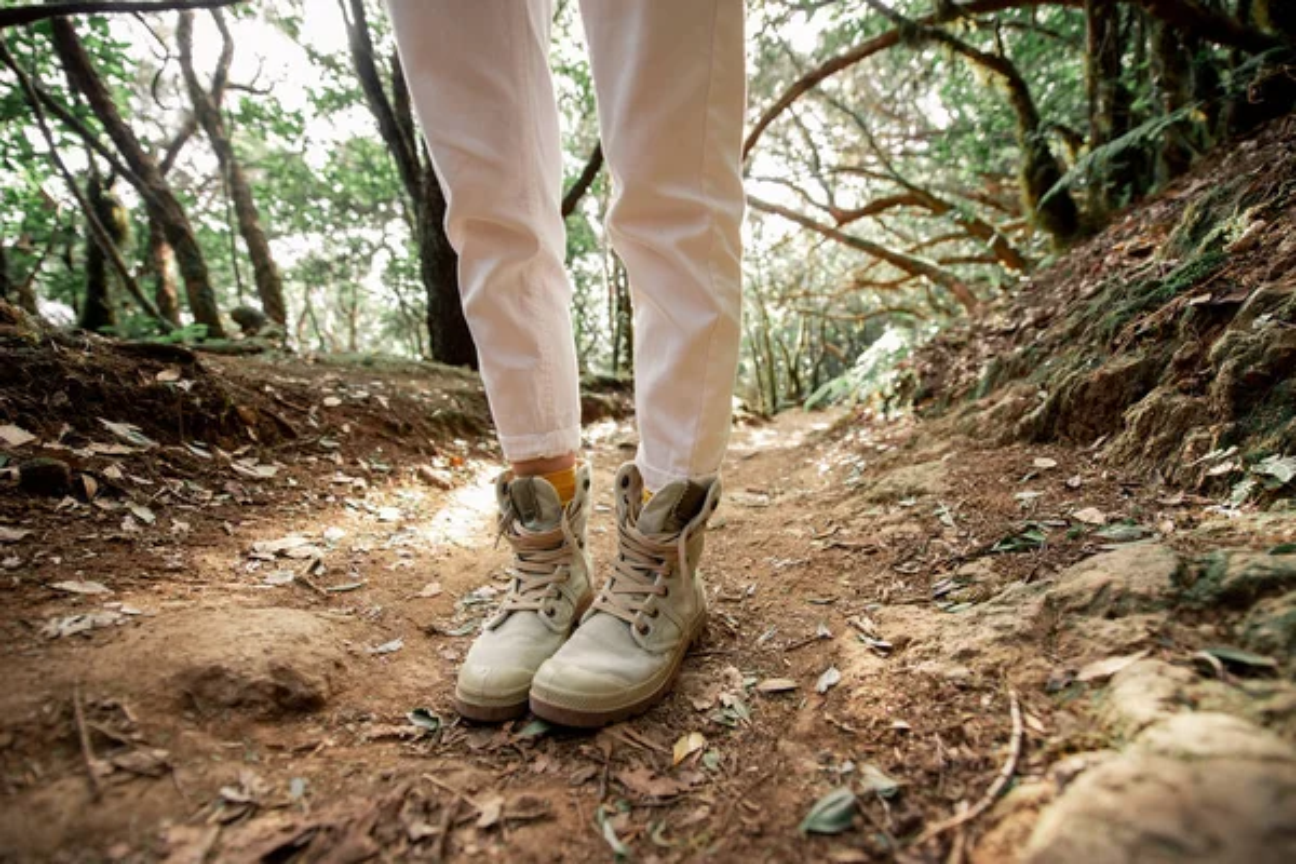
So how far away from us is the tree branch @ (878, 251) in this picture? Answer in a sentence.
The camera sees the tree branch @ (878, 251) at a depth of 286.9 centimeters.
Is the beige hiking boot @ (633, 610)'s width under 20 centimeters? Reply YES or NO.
YES
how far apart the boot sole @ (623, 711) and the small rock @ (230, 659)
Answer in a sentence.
The direct distance between the boot sole @ (623, 711) and the small rock @ (230, 659) works out to 34.1 centimeters.
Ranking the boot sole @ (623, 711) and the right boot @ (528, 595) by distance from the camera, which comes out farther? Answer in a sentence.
Looking at the boot sole @ (623, 711) and the right boot @ (528, 595), the one further back is the right boot.
